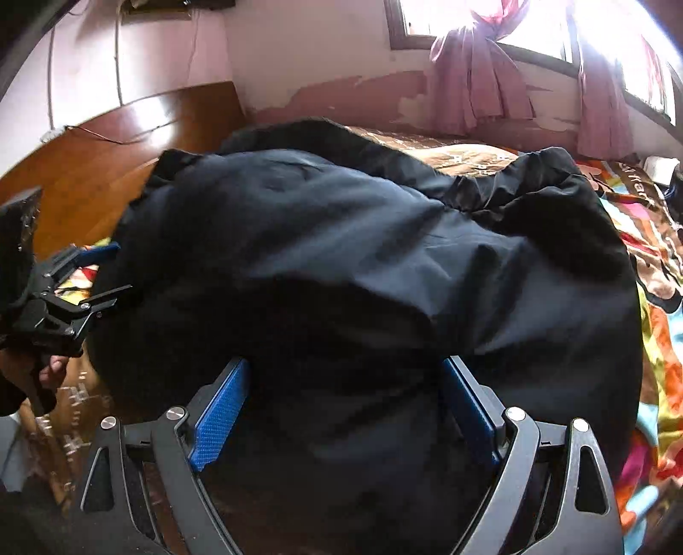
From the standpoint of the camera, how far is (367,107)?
1.044m

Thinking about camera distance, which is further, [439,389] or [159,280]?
[159,280]

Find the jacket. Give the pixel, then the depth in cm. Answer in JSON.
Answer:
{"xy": [569, 313], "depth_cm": 9.8}

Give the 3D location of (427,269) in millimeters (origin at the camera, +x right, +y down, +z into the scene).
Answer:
(38, -9, 116)

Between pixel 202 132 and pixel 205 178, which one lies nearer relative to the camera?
pixel 205 178

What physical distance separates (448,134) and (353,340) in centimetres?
113.6

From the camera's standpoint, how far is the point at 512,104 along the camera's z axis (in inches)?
28.36

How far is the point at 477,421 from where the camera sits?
7.1 cm

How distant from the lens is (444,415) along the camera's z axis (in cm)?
9.4

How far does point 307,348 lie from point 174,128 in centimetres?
127.6

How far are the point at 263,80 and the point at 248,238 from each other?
1540 millimetres

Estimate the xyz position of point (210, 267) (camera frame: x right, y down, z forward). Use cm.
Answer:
(-6.4, -1.0, 11.5)

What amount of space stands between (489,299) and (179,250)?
16.1 cm

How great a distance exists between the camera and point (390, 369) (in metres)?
0.103

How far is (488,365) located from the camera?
10.2 cm

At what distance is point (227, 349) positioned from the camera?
4.46 inches

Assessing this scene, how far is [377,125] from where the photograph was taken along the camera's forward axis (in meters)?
1.084
